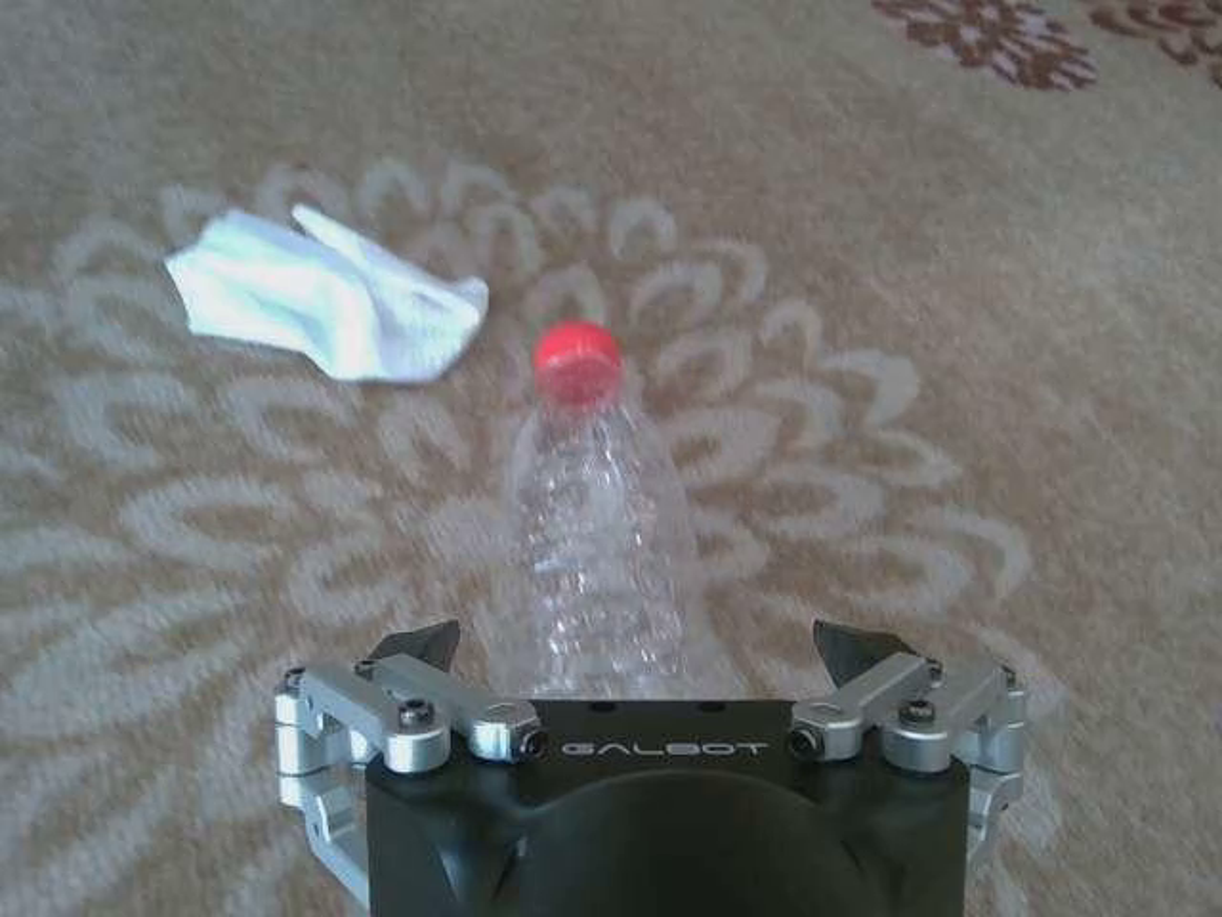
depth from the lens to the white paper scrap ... 11.1 in
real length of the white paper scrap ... 4.5 in
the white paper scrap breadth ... 2.2 in
